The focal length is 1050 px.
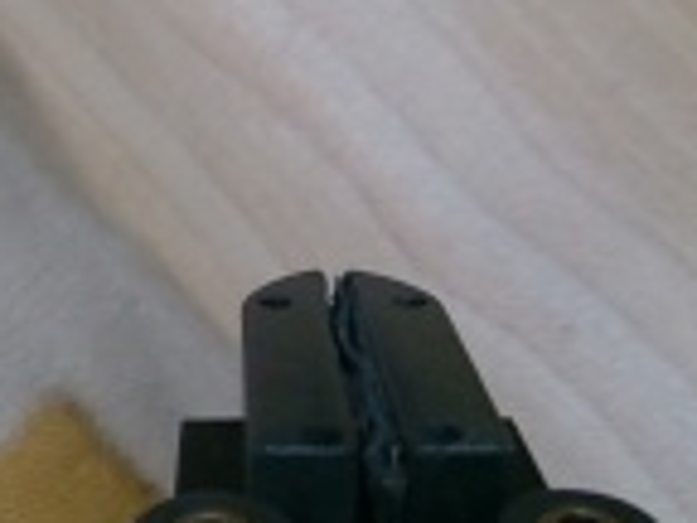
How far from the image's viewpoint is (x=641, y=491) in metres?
0.153

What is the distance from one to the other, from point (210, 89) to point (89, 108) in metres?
0.019

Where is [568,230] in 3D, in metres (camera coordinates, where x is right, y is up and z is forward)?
(0.033, 0.005, 0.164)

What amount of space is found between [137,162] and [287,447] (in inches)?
3.53

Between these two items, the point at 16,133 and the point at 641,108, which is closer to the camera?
the point at 16,133

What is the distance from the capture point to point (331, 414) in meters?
0.082

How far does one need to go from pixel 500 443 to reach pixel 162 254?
8.6 cm

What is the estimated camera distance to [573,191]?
16.6cm

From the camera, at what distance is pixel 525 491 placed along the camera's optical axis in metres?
0.079

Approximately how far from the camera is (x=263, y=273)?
155 mm

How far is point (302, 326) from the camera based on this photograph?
0.096 m

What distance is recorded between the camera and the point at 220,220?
15.7 cm

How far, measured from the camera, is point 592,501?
7.6 centimetres

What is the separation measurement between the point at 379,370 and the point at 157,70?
0.090m

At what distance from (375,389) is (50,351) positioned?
0.062m

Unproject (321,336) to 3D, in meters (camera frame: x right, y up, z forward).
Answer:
(-0.003, -0.007, 0.095)

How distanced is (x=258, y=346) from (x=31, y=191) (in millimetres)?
60

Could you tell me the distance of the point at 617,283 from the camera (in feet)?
0.533

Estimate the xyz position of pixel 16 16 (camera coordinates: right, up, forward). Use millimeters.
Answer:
(-52, 38, 162)
